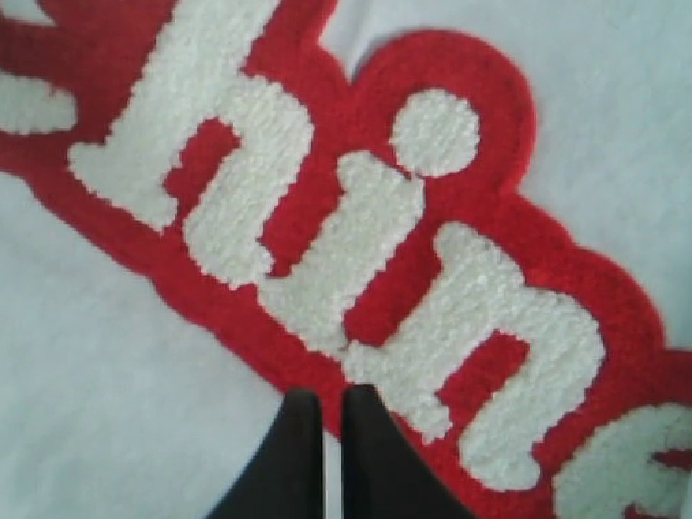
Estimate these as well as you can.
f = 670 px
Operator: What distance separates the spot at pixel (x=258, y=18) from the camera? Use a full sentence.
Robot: The spot at pixel (x=258, y=18) lies at roughly 12.8 centimetres from the camera.
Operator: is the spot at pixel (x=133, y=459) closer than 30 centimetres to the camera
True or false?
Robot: True.
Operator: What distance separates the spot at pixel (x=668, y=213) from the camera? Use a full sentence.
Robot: From where the picture was taken, the spot at pixel (x=668, y=213) is about 12.6 centimetres away.
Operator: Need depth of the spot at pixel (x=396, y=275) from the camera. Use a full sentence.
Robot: In this image, the depth of the spot at pixel (x=396, y=275) is roughly 13.5 centimetres.
